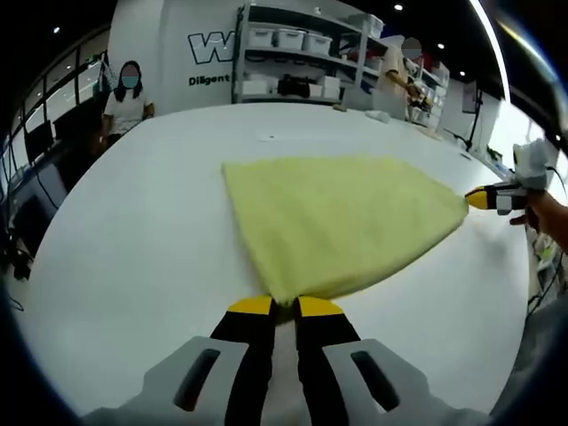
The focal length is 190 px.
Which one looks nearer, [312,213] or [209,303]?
[209,303]

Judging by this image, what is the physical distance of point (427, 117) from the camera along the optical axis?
108.48 inches

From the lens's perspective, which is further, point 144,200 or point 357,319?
point 144,200

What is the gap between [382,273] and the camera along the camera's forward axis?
0.14 m

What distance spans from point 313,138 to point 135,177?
1.206ft

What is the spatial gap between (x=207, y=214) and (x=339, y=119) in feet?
2.14

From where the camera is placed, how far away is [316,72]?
218.4 cm

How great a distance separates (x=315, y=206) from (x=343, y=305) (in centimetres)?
10.0

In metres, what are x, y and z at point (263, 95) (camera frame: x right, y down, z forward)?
(-0.255, -1.194, 1.646)

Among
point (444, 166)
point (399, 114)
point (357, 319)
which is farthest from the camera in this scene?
point (399, 114)

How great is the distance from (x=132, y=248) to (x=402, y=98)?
180.0 cm

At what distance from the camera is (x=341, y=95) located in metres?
2.02

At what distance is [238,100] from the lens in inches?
62.65

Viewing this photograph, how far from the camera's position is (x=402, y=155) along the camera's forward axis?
40.7cm

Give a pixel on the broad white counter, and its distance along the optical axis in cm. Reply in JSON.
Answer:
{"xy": [133, 248], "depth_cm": 13.5}

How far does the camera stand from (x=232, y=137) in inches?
14.64

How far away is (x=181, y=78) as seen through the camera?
1.58m

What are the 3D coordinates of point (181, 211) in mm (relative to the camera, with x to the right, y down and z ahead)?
(-116, -1, 182)
